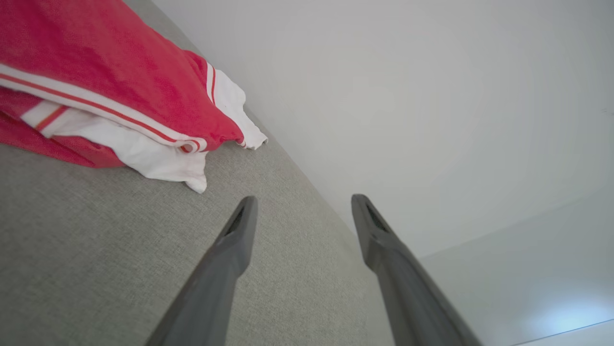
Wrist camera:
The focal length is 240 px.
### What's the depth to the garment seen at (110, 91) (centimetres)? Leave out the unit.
16.0

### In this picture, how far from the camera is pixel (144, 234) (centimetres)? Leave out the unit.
16.9

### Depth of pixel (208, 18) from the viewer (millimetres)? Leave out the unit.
468

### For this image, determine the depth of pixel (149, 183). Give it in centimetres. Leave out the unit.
19.1

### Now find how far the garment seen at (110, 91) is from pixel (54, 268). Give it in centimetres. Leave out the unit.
11.5

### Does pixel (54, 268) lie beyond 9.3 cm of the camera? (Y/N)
Y.

